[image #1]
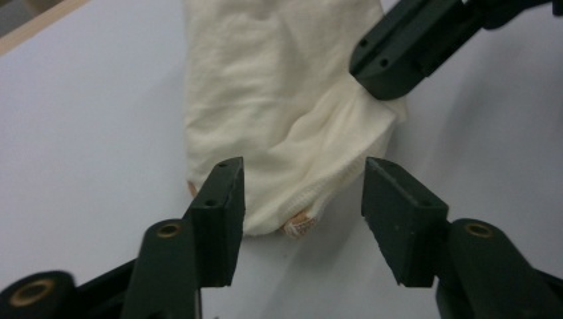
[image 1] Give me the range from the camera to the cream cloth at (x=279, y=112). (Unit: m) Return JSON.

{"estimate_m": 0.135}

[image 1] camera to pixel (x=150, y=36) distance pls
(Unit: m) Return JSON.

{"estimate_m": 0.279}

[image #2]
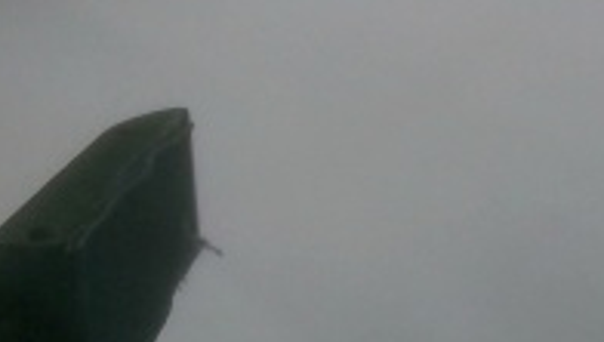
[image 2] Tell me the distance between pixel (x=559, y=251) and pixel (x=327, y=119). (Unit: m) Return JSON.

{"estimate_m": 0.094}

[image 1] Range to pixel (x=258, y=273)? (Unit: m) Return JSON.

{"estimate_m": 0.145}

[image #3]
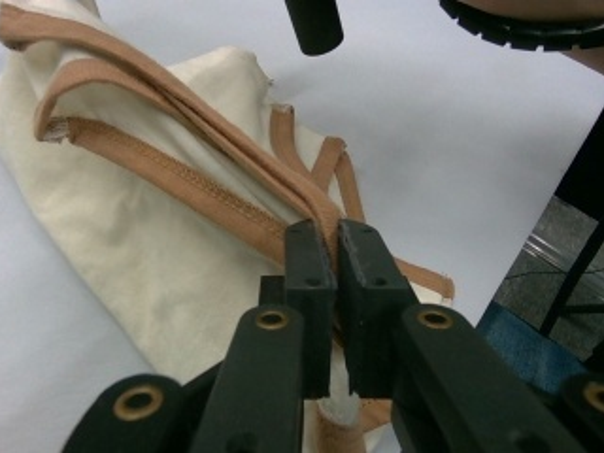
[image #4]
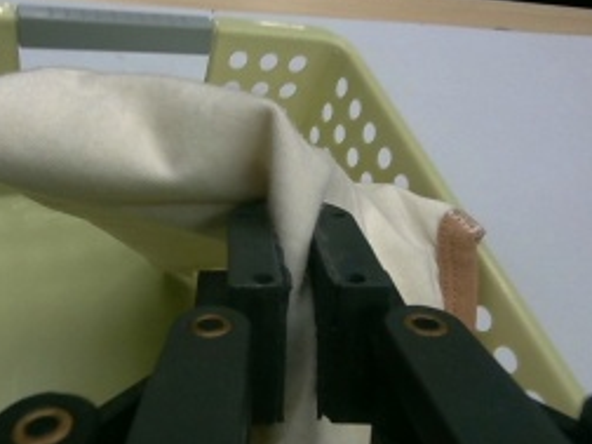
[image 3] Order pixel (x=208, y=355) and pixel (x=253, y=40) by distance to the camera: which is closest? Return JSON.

{"estimate": "pixel (x=208, y=355)"}

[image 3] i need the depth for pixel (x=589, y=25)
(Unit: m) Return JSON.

{"estimate_m": 0.151}

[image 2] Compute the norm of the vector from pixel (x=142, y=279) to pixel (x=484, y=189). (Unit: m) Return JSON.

{"estimate_m": 0.156}

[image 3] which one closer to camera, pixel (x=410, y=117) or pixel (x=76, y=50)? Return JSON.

{"estimate": "pixel (x=76, y=50)"}

